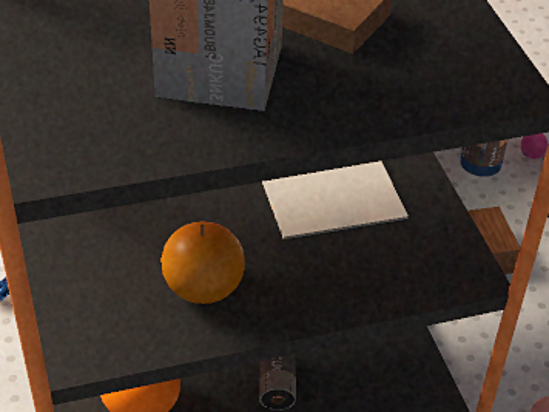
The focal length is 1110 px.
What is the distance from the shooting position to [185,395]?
1011 mm

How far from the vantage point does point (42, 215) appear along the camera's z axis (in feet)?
2.206

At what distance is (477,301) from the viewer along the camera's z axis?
2.822ft

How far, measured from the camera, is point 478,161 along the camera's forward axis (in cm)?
125.3

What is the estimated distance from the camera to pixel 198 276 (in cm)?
81.2

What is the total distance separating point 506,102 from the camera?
0.745 meters

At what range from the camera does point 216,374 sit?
1.030 meters

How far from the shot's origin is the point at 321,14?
777 millimetres

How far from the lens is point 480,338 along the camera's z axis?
1.092m
